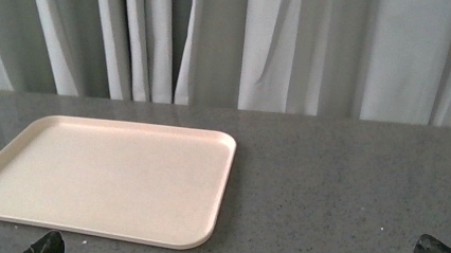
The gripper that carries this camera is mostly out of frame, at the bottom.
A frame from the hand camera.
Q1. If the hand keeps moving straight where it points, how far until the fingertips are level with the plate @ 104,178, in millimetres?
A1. 362 mm from the fingertips.

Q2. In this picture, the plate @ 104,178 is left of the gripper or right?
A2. I'd say left.

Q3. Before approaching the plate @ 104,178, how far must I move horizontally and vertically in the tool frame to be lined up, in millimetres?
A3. Move the gripper 134 mm left and 223 mm down.

